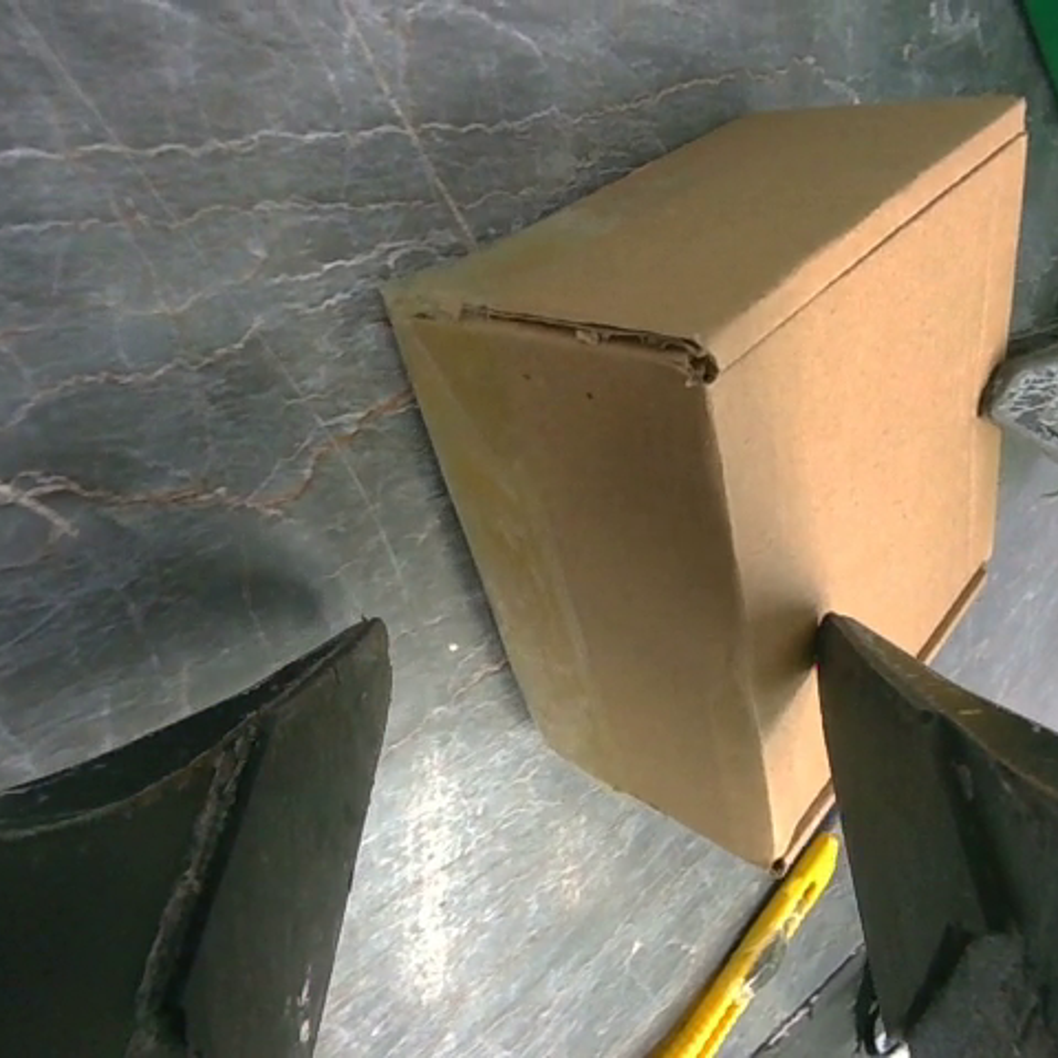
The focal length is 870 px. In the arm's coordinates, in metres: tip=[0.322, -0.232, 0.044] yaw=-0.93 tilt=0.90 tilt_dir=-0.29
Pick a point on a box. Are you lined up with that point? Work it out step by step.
Box: at (699, 386)
Going straight down, the gripper lands at: (599, 644)
Offset right in the picture: about -0.013 m (as if seen from straight overhead; perspective puts the point's pixel right of the landing spot)
Offset up in the picture: about 0.051 m
Picture right, in the arm's axes = (cos(yaw), sin(yaw)) = (cos(-0.93), sin(-0.93)) = (0.598, -0.802)
Picture up, in the arm's axes = (-sin(yaw), cos(yaw)) = (0.802, 0.598)
Move = offset right * picture right + offset up * picture up = -0.013 * (0.598, -0.802) + 0.051 * (0.802, 0.598) = (0.033, 0.041) m
Goal = tip + move = (0.322, -0.232) + (0.033, 0.041) = (0.355, -0.191) m
Length of the move = sqrt(0.033^2 + 0.041^2) = 0.053 m
Lined up (within 0.02 m)? 0.053 >= 0.02, so no
